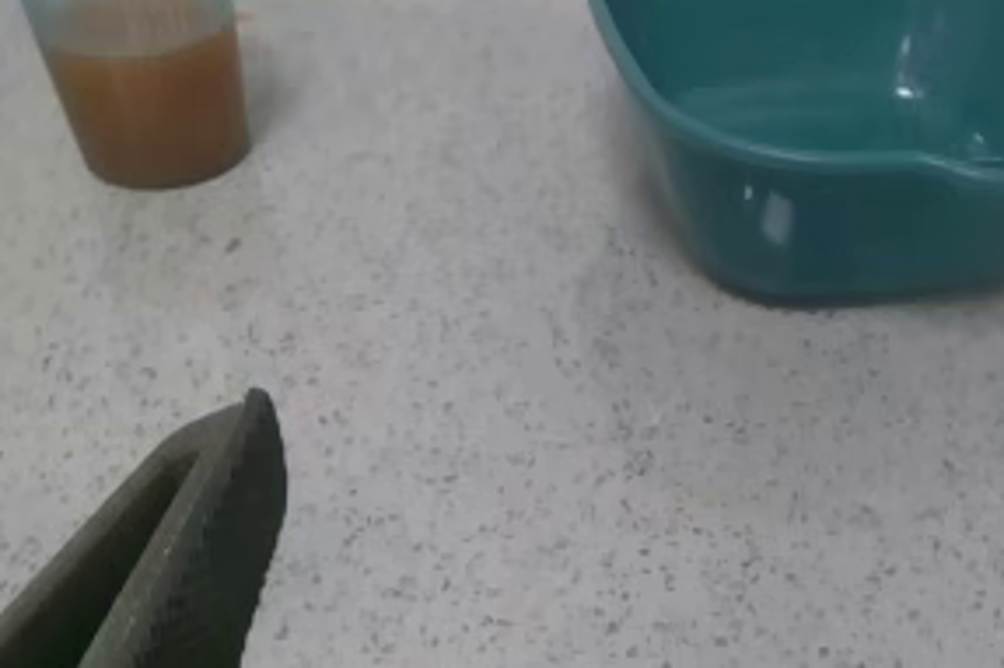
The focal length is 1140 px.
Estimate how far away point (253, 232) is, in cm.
45.7
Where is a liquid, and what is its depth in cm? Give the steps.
Location: (145, 57)
Opposite edges: (64, 102), (239, 67)
Span in pixels = √((239 - 64)² + (102 - 67)²) = 178 px
Actual span ≈ 6.9 cm
Distance = focal length × actual span / span in pixels = 1140 × 6.9 / 178 = 44.2 cm
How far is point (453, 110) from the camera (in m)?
0.531
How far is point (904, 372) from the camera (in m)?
0.408
